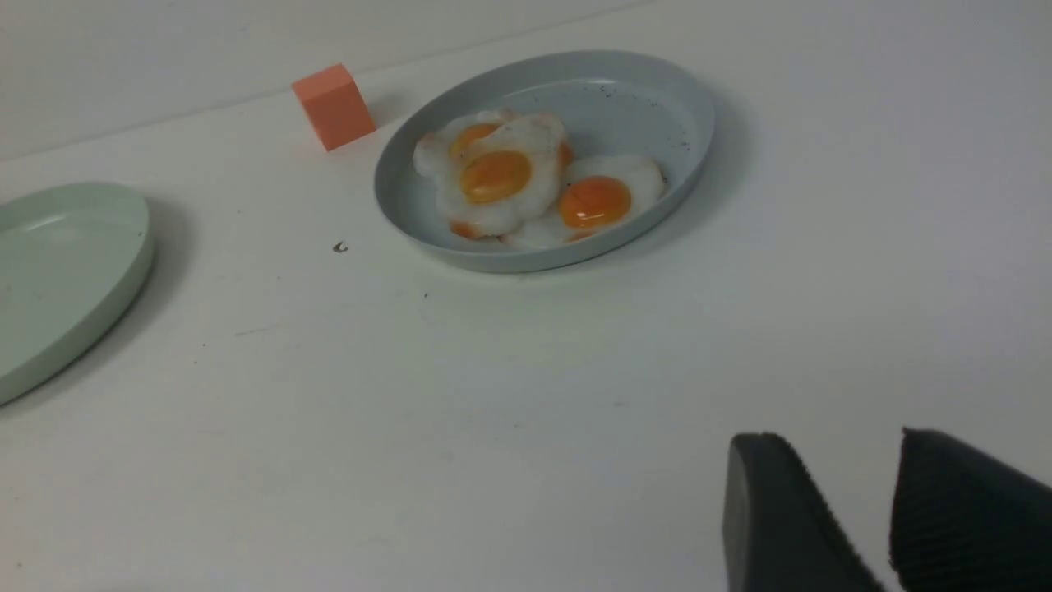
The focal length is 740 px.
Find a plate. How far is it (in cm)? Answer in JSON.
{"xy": [629, 101], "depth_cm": 44.4}
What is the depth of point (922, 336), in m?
0.28
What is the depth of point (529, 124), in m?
0.41
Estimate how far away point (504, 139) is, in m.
0.41
